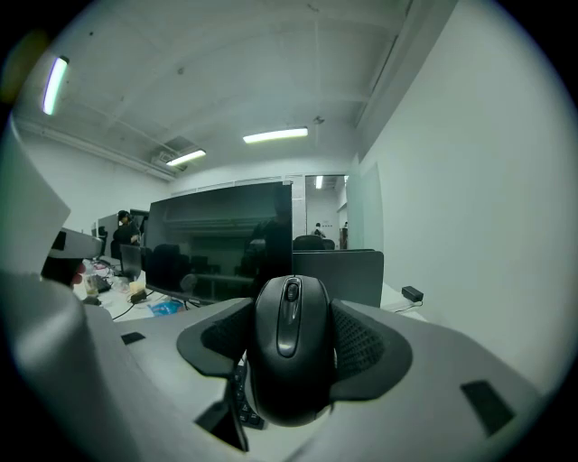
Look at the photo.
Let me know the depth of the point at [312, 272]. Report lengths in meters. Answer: 0.41
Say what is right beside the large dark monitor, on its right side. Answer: A smaller dark screen or panel is next to the large monitor on its right.
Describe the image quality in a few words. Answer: Wide fisheye view with dark corners.
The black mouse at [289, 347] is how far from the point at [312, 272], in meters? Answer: 0.34
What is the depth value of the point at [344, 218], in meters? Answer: 3.38
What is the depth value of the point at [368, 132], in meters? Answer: 2.41
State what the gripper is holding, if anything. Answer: The gripper is holding a black computer mouse.
